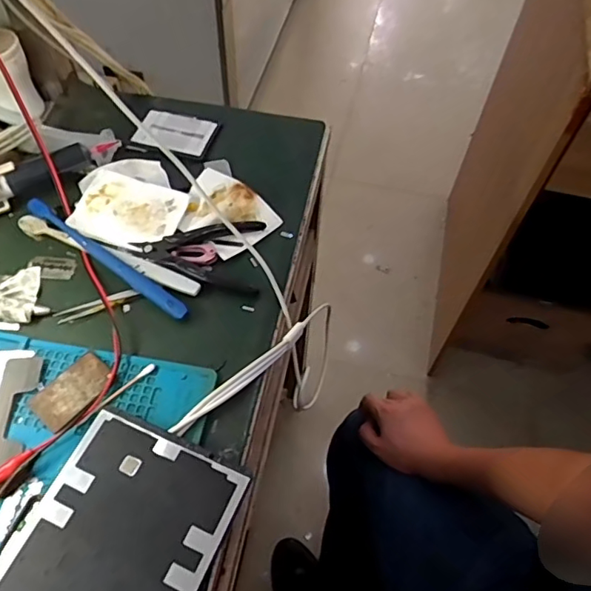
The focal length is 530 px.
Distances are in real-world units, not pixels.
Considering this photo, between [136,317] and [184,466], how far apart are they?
14.4cm

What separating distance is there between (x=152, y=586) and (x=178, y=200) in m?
0.328

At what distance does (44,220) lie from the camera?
49.1 cm

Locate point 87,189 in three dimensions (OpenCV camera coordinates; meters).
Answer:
(-0.205, -0.105, 0.524)

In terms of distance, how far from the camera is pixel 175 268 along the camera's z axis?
474 millimetres

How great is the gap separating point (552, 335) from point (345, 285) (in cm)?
56.4

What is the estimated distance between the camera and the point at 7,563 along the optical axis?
0.342 m

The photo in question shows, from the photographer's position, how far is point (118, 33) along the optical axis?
124.1 cm

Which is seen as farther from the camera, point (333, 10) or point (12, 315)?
point (333, 10)

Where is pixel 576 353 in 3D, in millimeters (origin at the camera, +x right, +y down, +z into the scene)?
(614, 127, 1158)

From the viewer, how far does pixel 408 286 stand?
55.36 inches

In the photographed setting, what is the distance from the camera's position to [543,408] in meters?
1.324

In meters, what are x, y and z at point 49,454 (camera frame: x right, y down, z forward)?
(-0.181, 0.117, 0.389)

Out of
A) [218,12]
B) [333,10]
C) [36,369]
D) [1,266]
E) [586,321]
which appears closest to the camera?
[36,369]

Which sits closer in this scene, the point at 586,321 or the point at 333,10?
the point at 586,321

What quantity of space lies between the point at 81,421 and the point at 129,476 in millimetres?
65

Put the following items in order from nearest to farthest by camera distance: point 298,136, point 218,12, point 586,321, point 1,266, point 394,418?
point 1,266 < point 298,136 < point 394,418 < point 586,321 < point 218,12

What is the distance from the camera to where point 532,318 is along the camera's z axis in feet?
3.690

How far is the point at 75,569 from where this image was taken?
13.37 inches

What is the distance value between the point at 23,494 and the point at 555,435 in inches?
52.11

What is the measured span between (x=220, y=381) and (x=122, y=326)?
0.326ft

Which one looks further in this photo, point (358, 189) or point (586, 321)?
point (358, 189)

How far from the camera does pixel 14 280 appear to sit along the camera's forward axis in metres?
0.468
